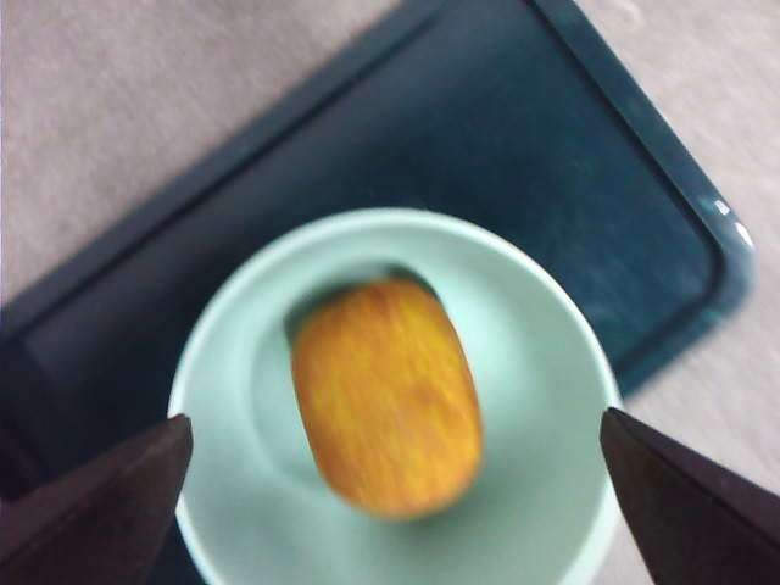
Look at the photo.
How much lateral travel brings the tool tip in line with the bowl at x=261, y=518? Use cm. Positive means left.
+4.5

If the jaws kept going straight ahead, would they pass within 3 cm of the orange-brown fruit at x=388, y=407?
yes

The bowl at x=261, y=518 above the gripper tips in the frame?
no

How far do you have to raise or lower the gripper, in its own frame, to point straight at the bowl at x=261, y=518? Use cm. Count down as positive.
+5.8

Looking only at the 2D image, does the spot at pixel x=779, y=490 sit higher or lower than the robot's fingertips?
lower

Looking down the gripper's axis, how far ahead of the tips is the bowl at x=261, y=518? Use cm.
3.5

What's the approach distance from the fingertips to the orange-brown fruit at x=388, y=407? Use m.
0.033

